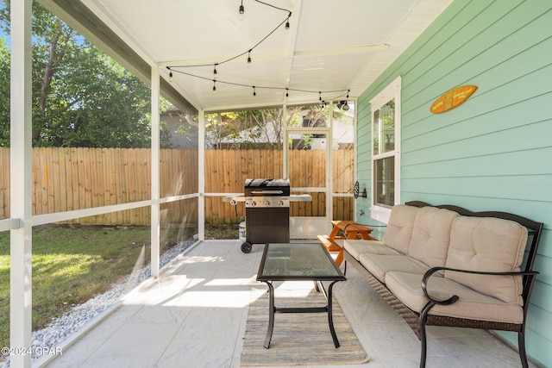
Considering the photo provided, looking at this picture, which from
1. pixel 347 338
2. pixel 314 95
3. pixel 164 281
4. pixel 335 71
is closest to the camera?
pixel 347 338

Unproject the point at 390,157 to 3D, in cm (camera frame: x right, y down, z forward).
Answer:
(157, -37, 383)

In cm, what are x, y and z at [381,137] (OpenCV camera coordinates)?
(156, -69, 411)

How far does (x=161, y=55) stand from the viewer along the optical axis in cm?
310

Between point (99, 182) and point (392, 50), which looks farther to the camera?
point (392, 50)

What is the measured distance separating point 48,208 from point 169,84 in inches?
102

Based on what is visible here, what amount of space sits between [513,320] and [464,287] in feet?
0.92

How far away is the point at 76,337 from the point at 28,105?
1615mm

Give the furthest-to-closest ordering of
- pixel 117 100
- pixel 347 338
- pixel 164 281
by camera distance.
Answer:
pixel 164 281 → pixel 117 100 → pixel 347 338

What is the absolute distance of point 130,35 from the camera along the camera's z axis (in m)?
2.62

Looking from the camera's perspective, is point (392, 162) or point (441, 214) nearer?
point (441, 214)

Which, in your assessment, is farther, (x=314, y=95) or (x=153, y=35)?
(x=314, y=95)

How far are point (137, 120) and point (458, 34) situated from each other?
10.4 ft

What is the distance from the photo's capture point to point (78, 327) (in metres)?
2.15

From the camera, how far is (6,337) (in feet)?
5.21

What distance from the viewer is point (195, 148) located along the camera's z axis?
16.3 feet

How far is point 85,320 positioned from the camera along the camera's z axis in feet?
7.37

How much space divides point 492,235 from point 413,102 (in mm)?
1854

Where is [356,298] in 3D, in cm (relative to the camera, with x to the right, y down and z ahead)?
(80, 113, 276)

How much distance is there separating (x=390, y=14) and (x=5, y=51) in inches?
113

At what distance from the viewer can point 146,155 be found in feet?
10.2

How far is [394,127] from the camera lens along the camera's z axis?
364 cm

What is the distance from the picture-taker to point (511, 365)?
5.74 ft
